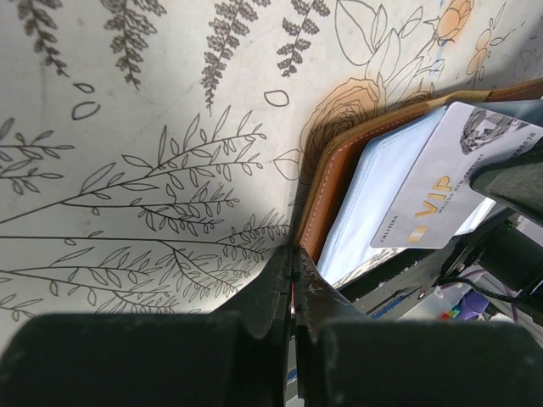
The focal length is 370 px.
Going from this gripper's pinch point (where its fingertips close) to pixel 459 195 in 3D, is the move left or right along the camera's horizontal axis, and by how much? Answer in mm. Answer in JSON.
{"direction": "right", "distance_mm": 92}

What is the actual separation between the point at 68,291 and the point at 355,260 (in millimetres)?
131

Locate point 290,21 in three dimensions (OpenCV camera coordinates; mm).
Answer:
(5, -42, 84)

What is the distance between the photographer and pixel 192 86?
8.0 centimetres

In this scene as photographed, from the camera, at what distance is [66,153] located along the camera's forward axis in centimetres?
7.3

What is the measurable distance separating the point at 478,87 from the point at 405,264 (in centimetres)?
16.7

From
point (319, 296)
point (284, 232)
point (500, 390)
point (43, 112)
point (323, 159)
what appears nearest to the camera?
point (500, 390)

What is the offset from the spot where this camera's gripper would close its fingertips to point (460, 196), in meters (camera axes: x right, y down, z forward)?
(0.093, -0.024, 0.040)

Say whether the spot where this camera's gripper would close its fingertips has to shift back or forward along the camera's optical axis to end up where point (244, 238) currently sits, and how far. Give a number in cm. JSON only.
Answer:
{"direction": "back", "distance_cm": 2.1}

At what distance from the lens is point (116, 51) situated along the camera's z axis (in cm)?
6.7

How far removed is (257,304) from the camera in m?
0.085

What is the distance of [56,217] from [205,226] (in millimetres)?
41

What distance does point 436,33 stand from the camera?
4.80 inches

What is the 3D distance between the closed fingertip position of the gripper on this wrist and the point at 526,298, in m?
0.367

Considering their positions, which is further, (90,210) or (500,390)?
(90,210)

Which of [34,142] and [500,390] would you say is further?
[34,142]

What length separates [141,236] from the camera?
0.321ft

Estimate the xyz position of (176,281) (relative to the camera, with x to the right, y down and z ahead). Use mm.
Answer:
(-30, 25, 120)

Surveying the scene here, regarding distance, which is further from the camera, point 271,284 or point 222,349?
point 271,284

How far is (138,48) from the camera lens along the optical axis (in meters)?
0.069

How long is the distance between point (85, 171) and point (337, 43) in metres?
0.070

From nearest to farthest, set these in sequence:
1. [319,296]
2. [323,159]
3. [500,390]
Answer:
[500,390] < [319,296] < [323,159]

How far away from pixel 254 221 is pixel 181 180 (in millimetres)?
37

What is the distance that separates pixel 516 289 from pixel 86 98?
0.475 metres

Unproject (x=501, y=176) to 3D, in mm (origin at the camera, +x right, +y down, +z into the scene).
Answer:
(113, -13, 170)

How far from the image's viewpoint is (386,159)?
13.5 cm

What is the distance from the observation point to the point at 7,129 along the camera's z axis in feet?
0.212
